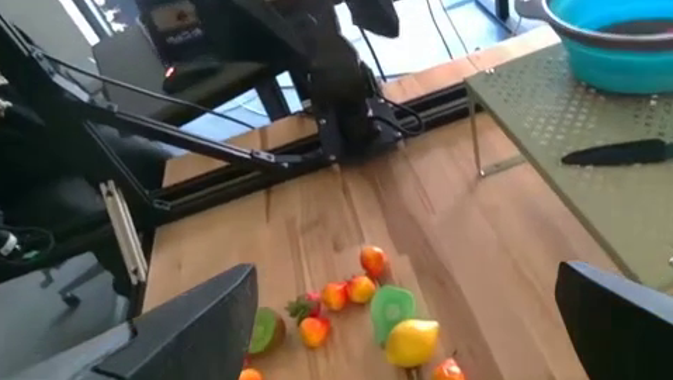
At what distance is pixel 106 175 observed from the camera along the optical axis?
2.217 ft

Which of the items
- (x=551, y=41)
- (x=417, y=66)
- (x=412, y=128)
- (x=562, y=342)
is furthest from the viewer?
(x=417, y=66)

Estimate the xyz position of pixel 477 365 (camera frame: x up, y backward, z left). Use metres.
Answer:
(-0.174, -0.435, -0.140)

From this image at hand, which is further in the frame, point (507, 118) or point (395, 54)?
point (395, 54)

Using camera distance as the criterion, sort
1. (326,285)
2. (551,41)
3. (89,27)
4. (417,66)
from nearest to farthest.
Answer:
(326,285), (551,41), (417,66), (89,27)

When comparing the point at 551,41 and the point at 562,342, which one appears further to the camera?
the point at 551,41

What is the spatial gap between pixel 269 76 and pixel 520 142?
2.188ft

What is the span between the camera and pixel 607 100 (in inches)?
16.57

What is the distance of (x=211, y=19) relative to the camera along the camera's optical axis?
0.266 m

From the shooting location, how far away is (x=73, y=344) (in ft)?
5.704

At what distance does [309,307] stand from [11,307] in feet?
6.674

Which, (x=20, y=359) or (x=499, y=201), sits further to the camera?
(x=20, y=359)

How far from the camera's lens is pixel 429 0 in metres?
2.861

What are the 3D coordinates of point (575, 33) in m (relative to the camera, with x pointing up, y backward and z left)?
(0.138, -0.383, -0.210)

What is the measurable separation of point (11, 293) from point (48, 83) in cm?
192.9

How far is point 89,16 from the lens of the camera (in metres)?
3.383

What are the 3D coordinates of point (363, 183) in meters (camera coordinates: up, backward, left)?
(0.009, -0.681, -0.042)

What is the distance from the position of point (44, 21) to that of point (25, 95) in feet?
10.256

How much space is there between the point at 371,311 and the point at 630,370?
42.8 centimetres

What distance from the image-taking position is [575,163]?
380mm

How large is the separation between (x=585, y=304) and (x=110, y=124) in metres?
0.657

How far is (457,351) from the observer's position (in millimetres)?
451

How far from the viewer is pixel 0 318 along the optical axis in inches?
77.74
